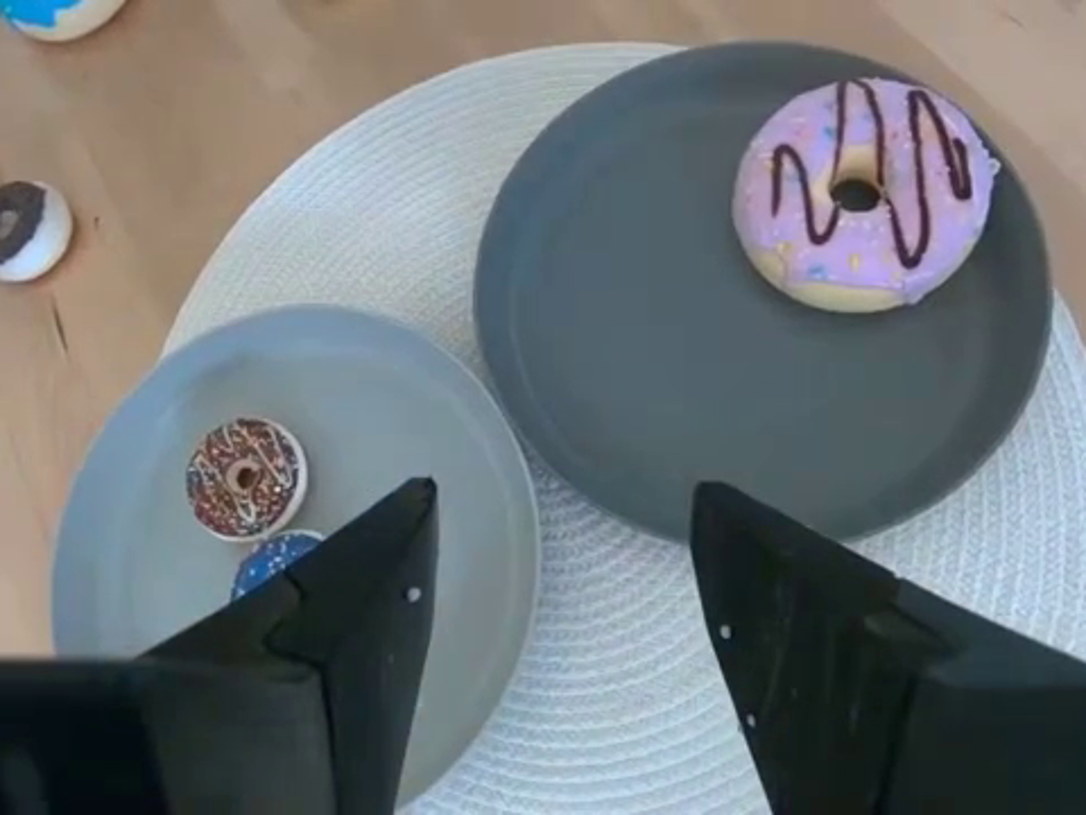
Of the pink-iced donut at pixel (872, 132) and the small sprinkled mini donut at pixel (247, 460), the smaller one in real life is the small sprinkled mini donut.
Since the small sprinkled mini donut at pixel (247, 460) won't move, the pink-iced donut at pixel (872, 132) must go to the left in the image to meet it.
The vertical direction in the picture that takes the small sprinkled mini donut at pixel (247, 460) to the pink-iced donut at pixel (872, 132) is up.
